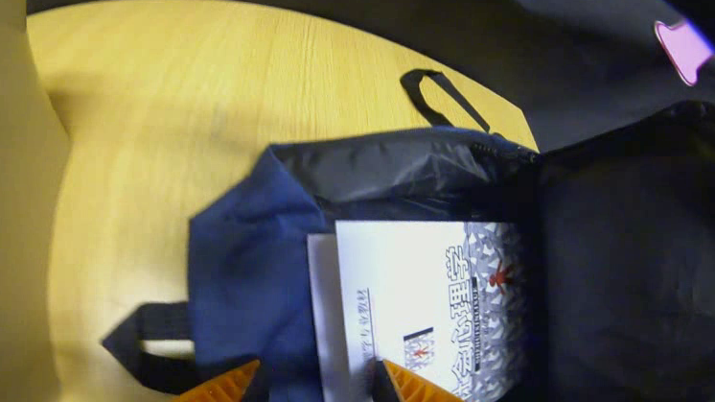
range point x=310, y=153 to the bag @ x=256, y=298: 10 cm
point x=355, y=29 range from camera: 32 cm
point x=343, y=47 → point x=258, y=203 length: 24 cm
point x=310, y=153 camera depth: 19 cm
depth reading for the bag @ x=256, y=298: 15 cm
